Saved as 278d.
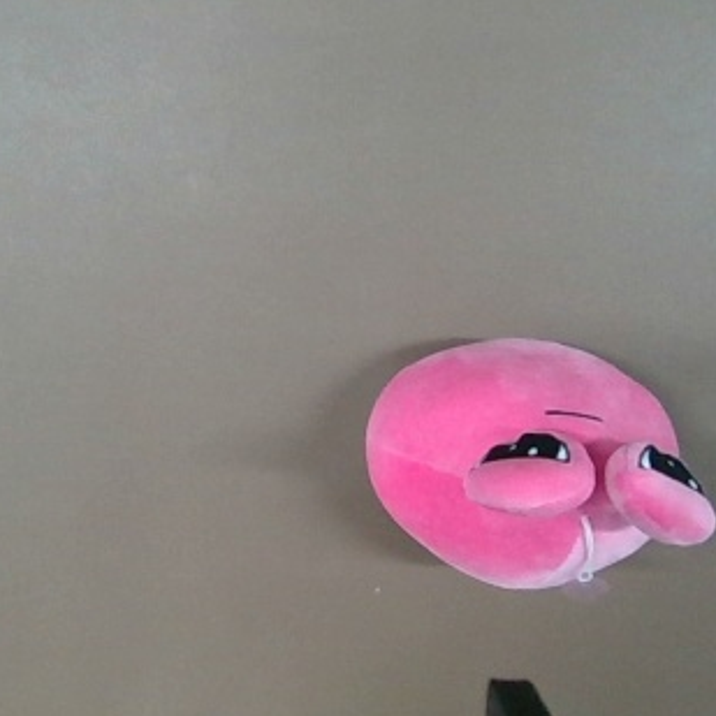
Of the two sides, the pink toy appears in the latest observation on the right.
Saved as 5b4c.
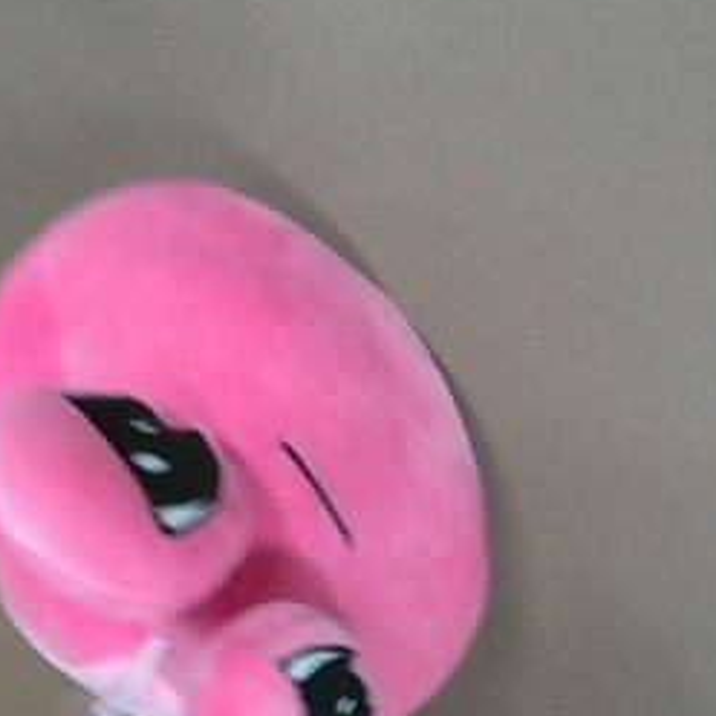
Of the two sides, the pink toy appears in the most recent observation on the left.
